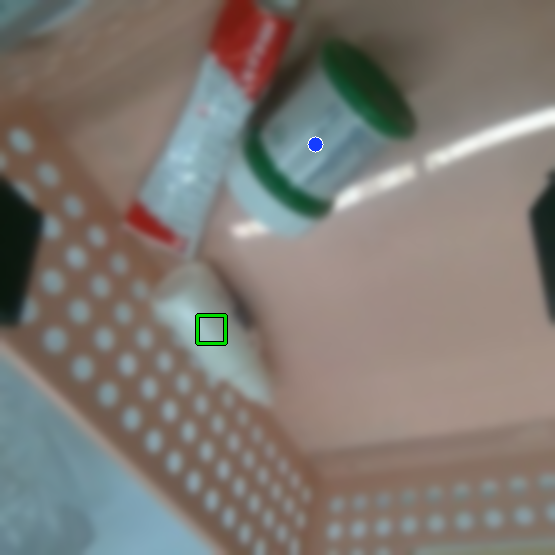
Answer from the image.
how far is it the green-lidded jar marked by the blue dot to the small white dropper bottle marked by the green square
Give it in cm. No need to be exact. 10 centimetres
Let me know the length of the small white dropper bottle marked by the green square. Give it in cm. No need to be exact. 8 centimetres
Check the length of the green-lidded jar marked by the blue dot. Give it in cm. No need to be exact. 6 centimetres
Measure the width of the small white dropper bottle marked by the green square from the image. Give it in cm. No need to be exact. 3 centimetres
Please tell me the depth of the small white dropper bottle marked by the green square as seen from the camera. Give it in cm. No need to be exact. 22 centimetres
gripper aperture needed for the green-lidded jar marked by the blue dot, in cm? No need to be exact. 3 centimetres
